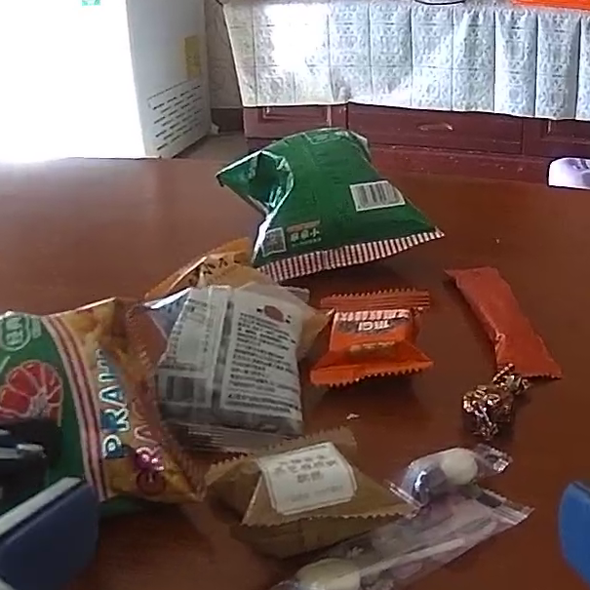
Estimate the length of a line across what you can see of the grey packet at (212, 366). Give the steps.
Real size ≈ 6.3 cm
Edges: (157, 365), (299, 369)
Apparent size = √((299 − 157)² + (369 − 365)²) = 142 px
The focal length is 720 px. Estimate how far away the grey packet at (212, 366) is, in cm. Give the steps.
Depth = focal length × real size / apparent size = 720 × 6.3 / 142 = 31.9 cm
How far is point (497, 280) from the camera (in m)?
0.409
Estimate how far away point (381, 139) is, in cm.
208.8
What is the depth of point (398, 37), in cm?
190.5
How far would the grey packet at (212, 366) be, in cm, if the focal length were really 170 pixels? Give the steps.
Depth = focal length × real size / apparent size = 170 × 6.3 / 142 = 7.5 cm
